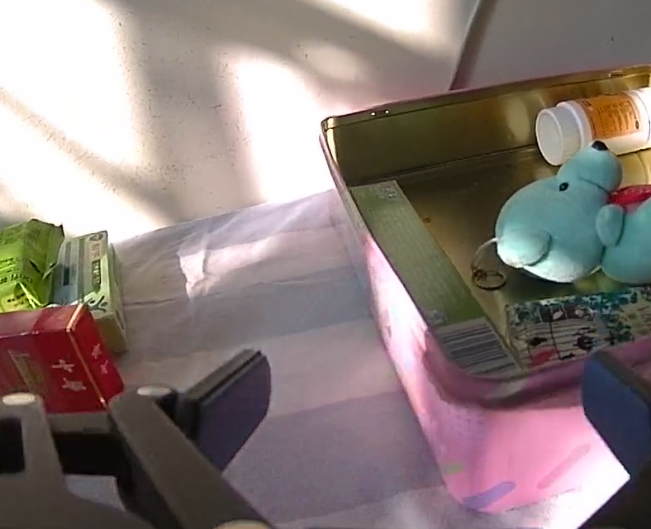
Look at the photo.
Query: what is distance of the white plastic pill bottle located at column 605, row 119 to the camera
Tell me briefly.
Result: That's 0.433 m.
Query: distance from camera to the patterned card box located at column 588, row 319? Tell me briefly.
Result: The depth is 0.267 m.
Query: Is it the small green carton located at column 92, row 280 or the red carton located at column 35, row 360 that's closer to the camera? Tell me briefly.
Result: The red carton is closer to the camera.
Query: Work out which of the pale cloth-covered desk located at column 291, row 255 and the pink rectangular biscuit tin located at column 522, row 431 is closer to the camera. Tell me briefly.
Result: The closer one is the pink rectangular biscuit tin.
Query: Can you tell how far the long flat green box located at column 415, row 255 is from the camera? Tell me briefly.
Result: About 0.311 m.
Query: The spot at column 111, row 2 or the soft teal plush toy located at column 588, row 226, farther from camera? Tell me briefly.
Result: the spot at column 111, row 2
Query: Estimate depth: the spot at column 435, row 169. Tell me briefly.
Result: Roughly 0.481 m.
